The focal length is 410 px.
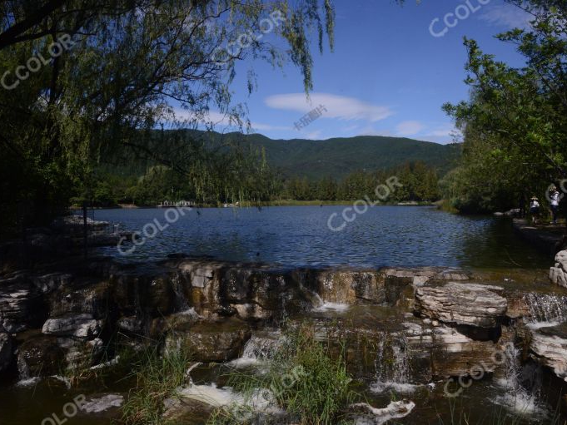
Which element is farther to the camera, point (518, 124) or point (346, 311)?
point (518, 124)

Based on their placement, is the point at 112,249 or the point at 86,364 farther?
the point at 112,249

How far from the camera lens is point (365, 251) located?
16.4m

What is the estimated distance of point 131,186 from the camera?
14721 millimetres

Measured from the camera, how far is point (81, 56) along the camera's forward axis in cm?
1074

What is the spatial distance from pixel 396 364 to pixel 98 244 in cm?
1458

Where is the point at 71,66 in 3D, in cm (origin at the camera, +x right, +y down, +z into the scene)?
(-555, -383, 1067)

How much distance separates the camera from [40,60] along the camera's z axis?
12.0 meters

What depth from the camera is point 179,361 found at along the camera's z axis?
679 centimetres

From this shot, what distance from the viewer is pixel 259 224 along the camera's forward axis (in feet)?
106

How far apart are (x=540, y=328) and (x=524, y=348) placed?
0.57 meters

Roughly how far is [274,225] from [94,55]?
21.3 meters

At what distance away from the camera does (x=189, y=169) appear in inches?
456

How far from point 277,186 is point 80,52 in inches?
255

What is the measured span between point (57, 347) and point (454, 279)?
8573 mm

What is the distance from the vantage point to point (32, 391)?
7.05 metres

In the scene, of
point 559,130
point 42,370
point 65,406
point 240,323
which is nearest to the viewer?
point 65,406

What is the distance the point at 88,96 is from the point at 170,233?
1452 centimetres

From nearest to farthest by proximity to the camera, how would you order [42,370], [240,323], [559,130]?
[42,370] < [240,323] < [559,130]

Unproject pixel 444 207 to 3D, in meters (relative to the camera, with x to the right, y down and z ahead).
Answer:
(23.67, -0.73, 60.24)

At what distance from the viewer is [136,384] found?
7.27m

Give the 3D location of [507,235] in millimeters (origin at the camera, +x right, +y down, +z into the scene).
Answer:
(11890, 1240, 21716)

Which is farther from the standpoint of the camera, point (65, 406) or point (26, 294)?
point (26, 294)
